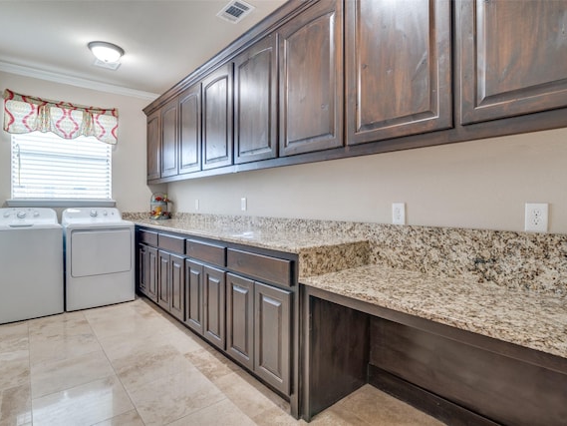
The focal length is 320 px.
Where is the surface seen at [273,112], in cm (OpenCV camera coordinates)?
(-7, -69, 218)

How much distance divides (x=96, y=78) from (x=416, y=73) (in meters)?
3.79

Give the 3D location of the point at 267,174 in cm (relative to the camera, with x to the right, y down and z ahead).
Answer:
(-14, -34, 282)

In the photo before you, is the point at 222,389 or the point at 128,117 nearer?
the point at 222,389

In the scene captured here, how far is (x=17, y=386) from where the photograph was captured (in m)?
1.92

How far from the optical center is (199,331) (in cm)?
248

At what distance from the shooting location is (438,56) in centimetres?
132

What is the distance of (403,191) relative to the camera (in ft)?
6.01

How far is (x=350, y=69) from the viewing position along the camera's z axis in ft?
5.48

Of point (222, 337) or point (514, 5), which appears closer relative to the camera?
point (514, 5)

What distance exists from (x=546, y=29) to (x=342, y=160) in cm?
124

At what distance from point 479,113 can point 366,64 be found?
2.03ft

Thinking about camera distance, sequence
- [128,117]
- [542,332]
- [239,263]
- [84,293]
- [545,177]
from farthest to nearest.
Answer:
[128,117] > [84,293] > [239,263] > [545,177] > [542,332]

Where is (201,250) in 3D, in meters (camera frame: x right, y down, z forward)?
(-0.63, 0.29, 2.42)

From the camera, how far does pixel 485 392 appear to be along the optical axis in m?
1.50

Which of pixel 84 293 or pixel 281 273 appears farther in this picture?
pixel 84 293

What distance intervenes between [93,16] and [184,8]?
0.76m

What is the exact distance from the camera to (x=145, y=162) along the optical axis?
14.3ft

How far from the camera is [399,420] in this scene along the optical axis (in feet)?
5.41

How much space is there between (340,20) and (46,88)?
3.59 metres

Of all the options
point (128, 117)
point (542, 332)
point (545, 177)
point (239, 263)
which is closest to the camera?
point (542, 332)

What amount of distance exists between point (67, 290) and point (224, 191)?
192 cm

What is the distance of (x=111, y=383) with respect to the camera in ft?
6.42
